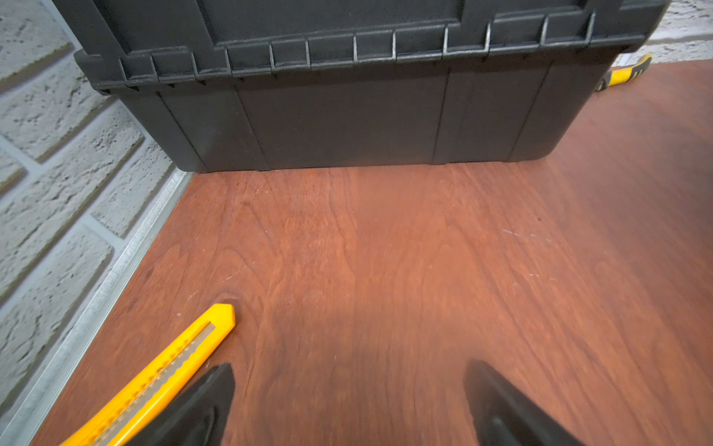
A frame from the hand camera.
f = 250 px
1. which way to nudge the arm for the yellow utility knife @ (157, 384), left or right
left
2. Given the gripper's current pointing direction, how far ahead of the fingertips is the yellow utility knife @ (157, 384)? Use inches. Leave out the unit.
1.2
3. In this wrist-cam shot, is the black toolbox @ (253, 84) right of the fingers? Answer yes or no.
no
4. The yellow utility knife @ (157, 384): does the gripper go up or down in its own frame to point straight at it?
down
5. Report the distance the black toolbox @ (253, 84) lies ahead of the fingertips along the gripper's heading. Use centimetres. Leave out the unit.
16.2
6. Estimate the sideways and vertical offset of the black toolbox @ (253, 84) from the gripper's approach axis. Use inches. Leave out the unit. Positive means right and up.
(-3.0, 3.7)
